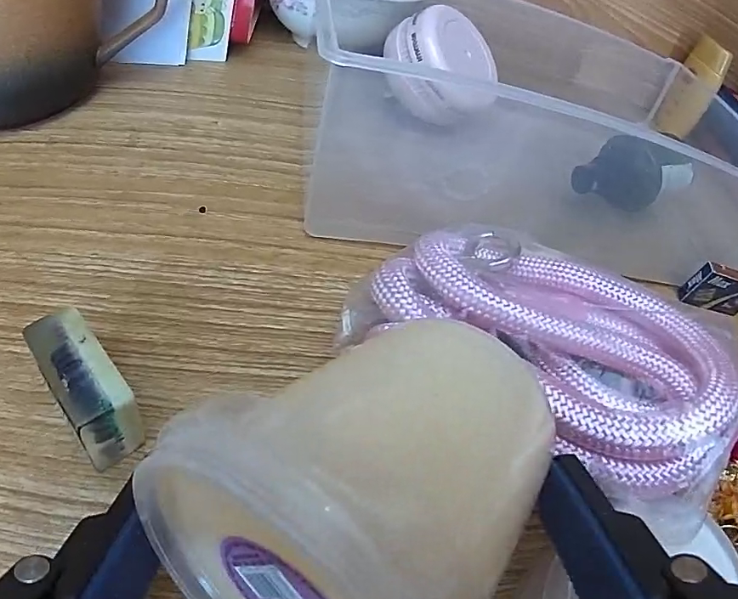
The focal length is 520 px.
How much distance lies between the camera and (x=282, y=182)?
0.689ft

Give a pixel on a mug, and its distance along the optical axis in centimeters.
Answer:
(19, 21), 15.8 centimeters

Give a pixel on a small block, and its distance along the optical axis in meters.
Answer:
[82,387], 0.104 meters

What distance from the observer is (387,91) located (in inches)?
5.69

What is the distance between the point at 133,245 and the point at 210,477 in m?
0.123

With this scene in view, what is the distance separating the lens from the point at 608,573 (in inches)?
2.75

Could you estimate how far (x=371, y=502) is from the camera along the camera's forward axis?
69mm

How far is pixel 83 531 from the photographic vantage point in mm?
76

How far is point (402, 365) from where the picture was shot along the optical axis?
0.305ft

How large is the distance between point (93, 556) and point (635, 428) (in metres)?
0.116

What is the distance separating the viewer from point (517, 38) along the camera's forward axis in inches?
11.02

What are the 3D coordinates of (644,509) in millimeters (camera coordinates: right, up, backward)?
(69, -51, -110)

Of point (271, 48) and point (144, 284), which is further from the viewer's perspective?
point (271, 48)

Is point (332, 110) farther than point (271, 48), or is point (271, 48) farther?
point (271, 48)

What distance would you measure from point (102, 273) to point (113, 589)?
0.372 ft

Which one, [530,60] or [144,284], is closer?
[144,284]

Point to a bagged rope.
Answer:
(559, 353)

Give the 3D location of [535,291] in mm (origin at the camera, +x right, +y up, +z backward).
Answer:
(53, 3, -161)

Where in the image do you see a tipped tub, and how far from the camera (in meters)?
(354, 522), 0.065 meters

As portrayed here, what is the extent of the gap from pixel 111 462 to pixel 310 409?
7.0 cm

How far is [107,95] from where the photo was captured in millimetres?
229
